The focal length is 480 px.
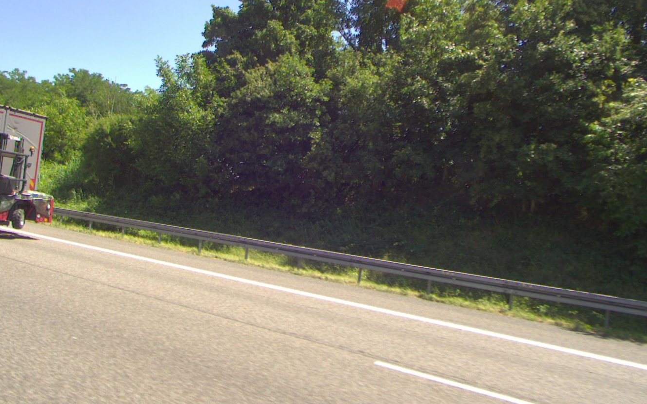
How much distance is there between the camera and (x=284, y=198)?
73.7 feet

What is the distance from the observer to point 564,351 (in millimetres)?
8516

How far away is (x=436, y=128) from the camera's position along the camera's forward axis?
19.1 m

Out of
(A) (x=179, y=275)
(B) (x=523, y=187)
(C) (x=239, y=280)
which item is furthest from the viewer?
(B) (x=523, y=187)

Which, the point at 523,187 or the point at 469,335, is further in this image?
the point at 523,187

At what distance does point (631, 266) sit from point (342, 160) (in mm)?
10228

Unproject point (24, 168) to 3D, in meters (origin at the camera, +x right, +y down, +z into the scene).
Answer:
(-8.60, -0.95, 13.14)

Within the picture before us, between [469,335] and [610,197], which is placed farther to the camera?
[610,197]

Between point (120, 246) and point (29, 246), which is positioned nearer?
point (29, 246)

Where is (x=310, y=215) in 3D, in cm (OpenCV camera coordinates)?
(-57, 54, 2053)

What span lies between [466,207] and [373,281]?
6018 mm

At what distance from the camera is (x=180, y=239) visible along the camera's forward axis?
19.4m

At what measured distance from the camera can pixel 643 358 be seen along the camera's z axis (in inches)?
337

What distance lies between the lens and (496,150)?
17.0 m

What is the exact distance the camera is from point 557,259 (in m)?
15.8

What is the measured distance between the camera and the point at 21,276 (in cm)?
771

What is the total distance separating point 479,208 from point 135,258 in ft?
42.6

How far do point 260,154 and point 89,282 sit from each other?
13.8 metres

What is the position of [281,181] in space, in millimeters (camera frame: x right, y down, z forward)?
(-1817, -851, 20572)

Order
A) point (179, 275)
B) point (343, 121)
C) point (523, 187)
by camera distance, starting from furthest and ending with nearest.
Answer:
point (343, 121), point (523, 187), point (179, 275)

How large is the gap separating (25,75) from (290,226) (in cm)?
5314

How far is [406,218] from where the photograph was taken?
1932 centimetres

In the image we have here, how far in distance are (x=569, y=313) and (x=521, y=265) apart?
10.3ft
